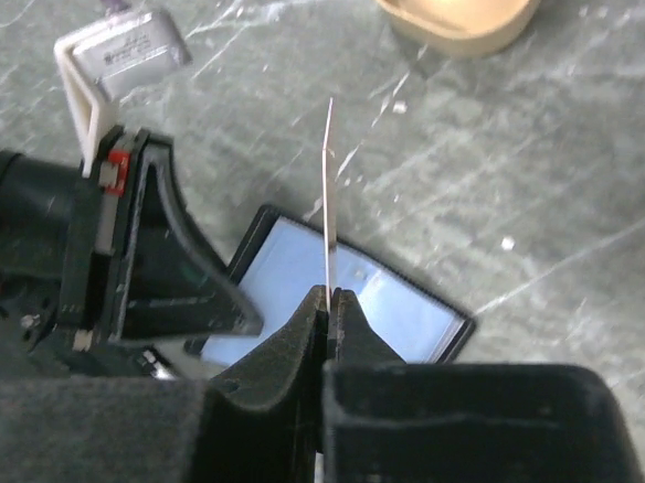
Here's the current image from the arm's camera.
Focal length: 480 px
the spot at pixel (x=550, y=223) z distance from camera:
11.1 inches.
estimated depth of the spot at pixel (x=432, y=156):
12.1 inches.
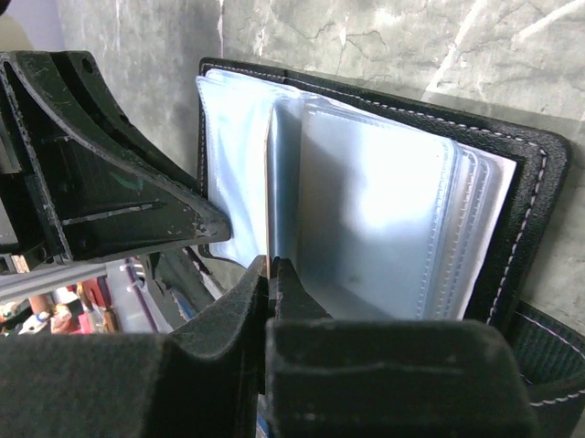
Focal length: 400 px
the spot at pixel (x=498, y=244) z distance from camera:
3.6 inches.
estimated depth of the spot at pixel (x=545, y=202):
3.2 inches.
